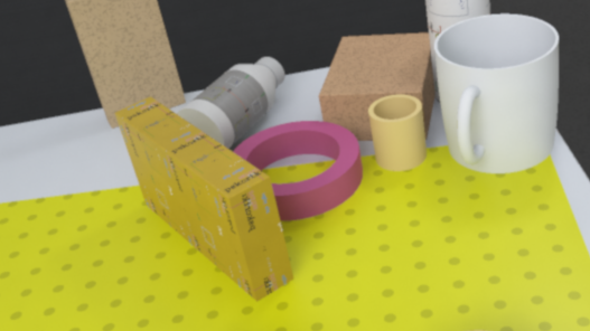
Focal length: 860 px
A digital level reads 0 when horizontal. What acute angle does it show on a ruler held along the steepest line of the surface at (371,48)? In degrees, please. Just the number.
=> 0
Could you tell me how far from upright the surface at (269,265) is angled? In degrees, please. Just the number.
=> 0
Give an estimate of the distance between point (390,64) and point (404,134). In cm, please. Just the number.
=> 10
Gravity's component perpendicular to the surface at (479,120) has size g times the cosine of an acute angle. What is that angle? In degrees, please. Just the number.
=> 88
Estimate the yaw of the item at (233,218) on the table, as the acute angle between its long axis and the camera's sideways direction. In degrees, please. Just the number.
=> 55
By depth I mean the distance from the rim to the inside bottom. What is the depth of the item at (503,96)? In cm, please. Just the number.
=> 9
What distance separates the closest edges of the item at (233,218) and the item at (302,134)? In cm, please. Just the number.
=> 2
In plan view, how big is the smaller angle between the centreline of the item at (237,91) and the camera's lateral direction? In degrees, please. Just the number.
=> 59
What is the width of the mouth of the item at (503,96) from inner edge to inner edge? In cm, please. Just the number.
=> 9
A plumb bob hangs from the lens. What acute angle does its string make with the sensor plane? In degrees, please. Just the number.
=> 33
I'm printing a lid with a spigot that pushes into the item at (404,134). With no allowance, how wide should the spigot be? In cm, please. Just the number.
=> 3
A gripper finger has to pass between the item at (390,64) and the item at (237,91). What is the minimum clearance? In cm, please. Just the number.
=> 5
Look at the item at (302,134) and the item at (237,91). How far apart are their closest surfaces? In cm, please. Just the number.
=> 2
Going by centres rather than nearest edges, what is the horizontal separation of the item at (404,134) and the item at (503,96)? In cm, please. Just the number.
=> 8
